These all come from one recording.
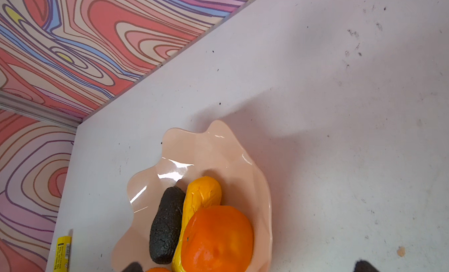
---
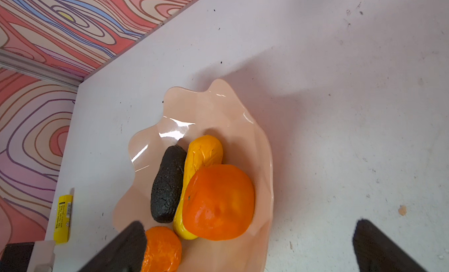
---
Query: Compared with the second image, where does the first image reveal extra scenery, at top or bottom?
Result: top
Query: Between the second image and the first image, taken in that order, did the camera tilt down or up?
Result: up
